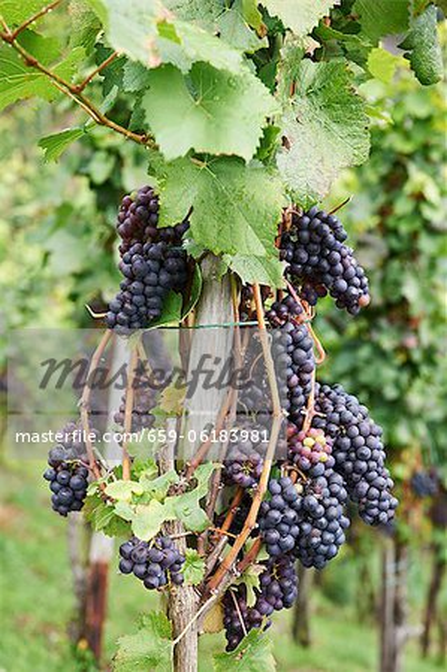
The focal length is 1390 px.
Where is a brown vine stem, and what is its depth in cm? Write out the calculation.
Position in the image: (268, 457)
Edges: (214, 592), (259, 287)
Apparent size = √((259 - 214)² + (592 - 287)²) = 308 px
Actual size ≈ 29.1 cm
Depth = focal length × actual size / apparent size = 1390 × 29.1 / 308 = 131.3 cm
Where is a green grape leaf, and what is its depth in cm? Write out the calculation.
Position in the image: (322, 130)
Edges: (305, 206), (337, 61)
Apparent size = √((337 - 305)² + (206 - 61)²) = 148 px
Actual size ≈ 14.0 cm
Depth = focal length × actual size / apparent size = 1390 × 14.0 / 148 = 131.5 cm
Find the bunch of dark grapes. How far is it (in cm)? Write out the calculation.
Position in the image: (145, 263)
Edges: (138, 327), (153, 190)
Apparent size = √((153 - 138)² + (327 - 190)²) = 138 px
Actual size ≈ 13.5 cm
Depth = focal length × actual size / apparent size = 1390 × 13.5 / 138 = 136.0 cm
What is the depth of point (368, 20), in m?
1.424
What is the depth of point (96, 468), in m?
1.342
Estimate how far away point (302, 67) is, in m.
1.315
